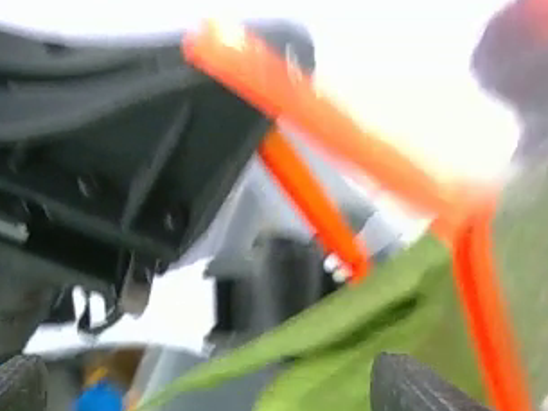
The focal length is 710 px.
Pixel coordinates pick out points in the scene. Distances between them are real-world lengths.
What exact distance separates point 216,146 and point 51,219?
0.060 m

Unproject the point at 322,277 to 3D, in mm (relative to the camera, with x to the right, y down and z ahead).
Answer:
(32, 49, 478)

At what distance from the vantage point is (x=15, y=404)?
0.396 ft

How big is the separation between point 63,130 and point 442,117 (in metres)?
0.364

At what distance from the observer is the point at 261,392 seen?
69.9 cm

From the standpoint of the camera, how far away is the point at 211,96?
0.685 ft

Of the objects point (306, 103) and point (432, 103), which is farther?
point (432, 103)

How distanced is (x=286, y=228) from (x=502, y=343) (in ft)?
1.526

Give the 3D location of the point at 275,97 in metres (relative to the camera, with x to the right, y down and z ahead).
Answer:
(0.000, -0.030, 0.202)

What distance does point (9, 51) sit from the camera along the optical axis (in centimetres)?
22.5

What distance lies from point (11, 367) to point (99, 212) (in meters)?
0.098

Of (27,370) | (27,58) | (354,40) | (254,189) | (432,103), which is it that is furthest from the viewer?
(254,189)

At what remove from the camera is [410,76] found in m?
0.556

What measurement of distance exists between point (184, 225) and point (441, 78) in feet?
1.129

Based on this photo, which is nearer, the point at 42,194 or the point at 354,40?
the point at 42,194

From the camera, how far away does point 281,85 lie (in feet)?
0.660

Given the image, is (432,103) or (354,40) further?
(354,40)

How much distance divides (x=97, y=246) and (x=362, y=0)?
0.443 m

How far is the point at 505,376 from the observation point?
0.225 metres

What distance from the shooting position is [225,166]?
0.728ft

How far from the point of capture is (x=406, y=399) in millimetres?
118

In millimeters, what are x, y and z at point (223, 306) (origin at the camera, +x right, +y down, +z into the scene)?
(-34, 68, 471)

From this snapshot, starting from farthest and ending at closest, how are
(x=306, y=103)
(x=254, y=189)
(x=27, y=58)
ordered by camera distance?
(x=254, y=189), (x=27, y=58), (x=306, y=103)
